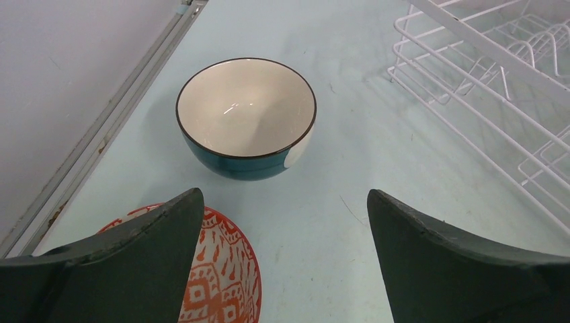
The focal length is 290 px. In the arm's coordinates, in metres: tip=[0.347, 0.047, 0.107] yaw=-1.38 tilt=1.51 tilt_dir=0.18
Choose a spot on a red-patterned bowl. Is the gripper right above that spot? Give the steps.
Red-patterned bowl: at (222, 295)
Spot straight below the gripper: (281, 257)
Error right in the image ≈ -0.041 m
Error up in the image ≈ -0.031 m
Image right, in the arm's axes = (cos(yaw), sin(yaw)) = (cos(-1.38), sin(-1.38)) = (0.190, -0.982)
Image up, in the arm's axes = (-sin(yaw), cos(yaw)) = (0.982, 0.190)
Move = error right * image right + error up * image up = -0.041 * (0.190, -0.982) + (-0.031) * (0.982, 0.190) = (-0.038, 0.034) m
New position = tip + move = (0.347, 0.047) + (-0.038, 0.034) = (0.309, 0.081) m
Length of the move = sqrt((-0.038)^2 + 0.034^2) = 0.051 m
Lined up (within 0.02 m)? 0.051 >= 0.02, so no
